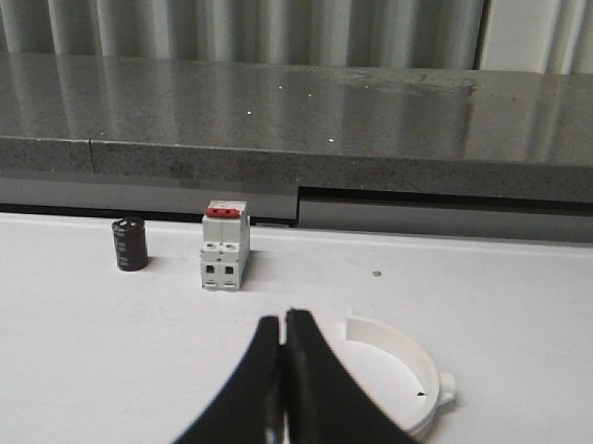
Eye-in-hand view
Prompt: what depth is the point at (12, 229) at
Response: 57.5 cm

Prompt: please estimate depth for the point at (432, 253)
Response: 55.7 cm

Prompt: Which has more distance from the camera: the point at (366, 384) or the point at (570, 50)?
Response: The point at (570, 50)

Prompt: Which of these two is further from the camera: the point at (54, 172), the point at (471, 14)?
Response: The point at (471, 14)

